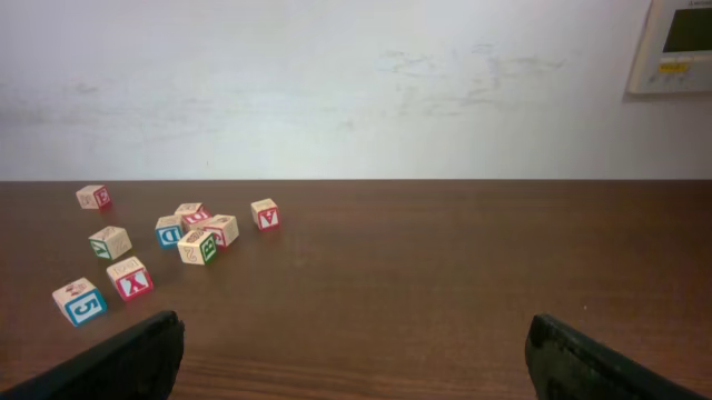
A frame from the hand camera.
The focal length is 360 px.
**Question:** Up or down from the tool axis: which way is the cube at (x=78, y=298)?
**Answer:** Down

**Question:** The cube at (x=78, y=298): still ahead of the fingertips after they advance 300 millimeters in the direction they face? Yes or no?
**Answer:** No

